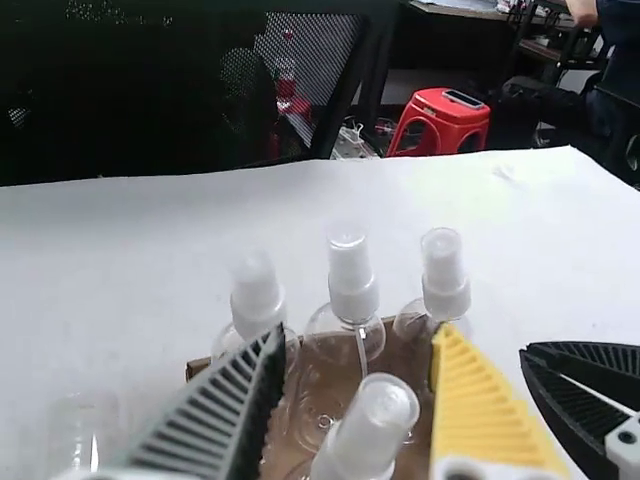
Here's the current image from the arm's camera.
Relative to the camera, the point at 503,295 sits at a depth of 40 cm.
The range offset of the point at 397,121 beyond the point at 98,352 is 193 cm.
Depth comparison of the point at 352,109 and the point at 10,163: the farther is the point at 352,109.
